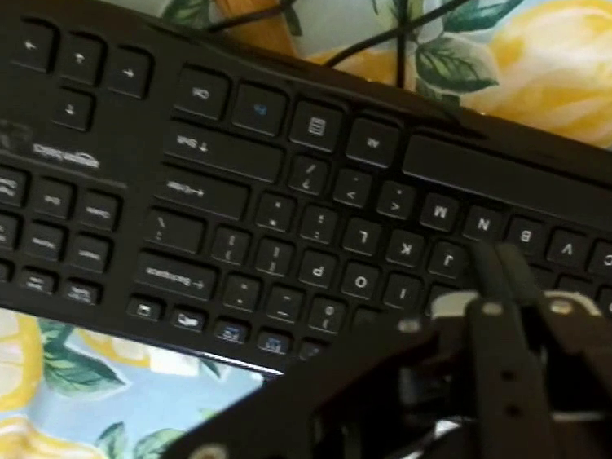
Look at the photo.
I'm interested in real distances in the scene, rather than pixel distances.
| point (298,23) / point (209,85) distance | 5 cm |
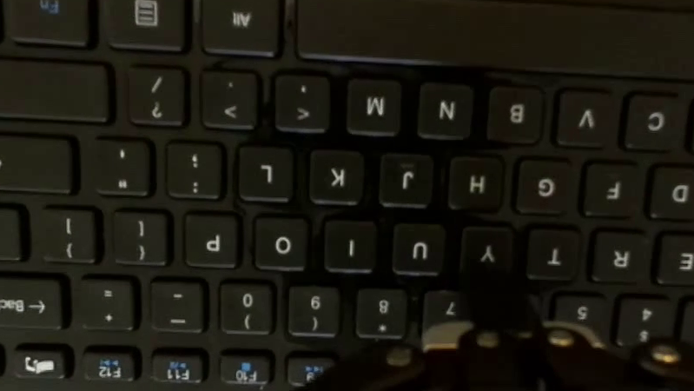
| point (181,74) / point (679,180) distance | 14 cm |
